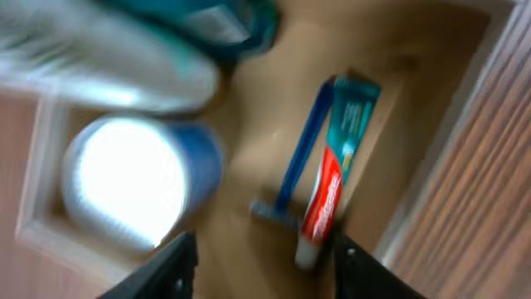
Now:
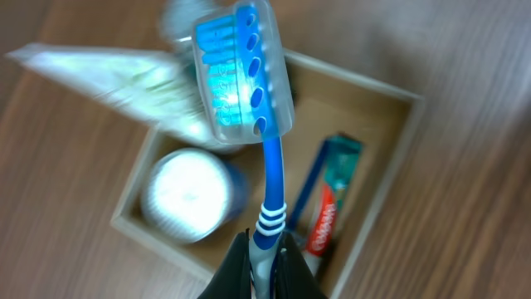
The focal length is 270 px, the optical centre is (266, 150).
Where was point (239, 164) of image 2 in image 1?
[207, 124]
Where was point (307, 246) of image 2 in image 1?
[303, 231]
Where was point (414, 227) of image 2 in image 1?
[446, 200]
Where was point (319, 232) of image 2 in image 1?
[320, 211]
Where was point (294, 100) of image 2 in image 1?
[281, 24]
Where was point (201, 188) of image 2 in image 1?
[143, 172]
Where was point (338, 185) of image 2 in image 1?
[346, 148]
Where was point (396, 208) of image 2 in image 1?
[423, 176]
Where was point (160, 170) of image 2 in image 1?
[82, 149]
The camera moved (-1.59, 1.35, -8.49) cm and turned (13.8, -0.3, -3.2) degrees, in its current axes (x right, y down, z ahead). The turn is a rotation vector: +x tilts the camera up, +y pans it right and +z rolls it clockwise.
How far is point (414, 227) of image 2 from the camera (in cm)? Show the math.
Same point in image 1: (446, 200)
Lens distortion: small
With the camera's turn undone = (446, 200) rotated by (-13.8, 0.3, 3.2) degrees = (458, 284)
Parallax in y = 284 - 227 = 57 px
Pixels from centre = 284 - 150 = 134 px
Depth = (focal length × move down - pixels from centre × move ahead) / parallax = (270 × 1.35 - 134 × (-8.49)) / 57 = (364.5 - (-1137.66)) / 57 = 1502.16 / 57 = 26.4 cm
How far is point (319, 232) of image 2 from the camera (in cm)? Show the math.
Same point in image 1: (320, 211)
Lens distortion: small
With the camera's turn undone = (320, 211) rotated by (-13.8, 0.3, 3.2) degrees = (321, 288)
Parallax in y = 288 - 232 = 56 px
Pixels from centre = 288 - 150 = 138 px
Depth = (focal length × move down - pixels from centre × move ahead) / parallax = (270 × 1.35 - 138 × (-8.49)) / 56 = (364.5 - (-1171.62)) / 56 = 1536.12 / 56 = 27.4 cm
